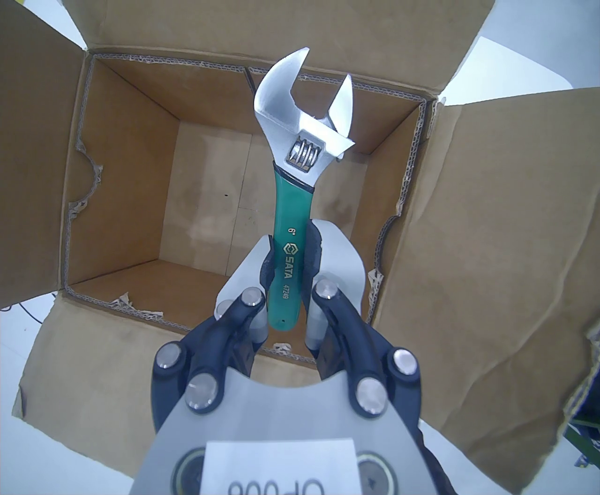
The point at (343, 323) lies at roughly 3.0 inches from the camera.
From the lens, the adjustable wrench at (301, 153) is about 4.2 inches away.
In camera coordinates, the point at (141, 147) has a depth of 11.2 inches.
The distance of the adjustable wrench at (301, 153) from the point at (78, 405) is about 11.1 inches.
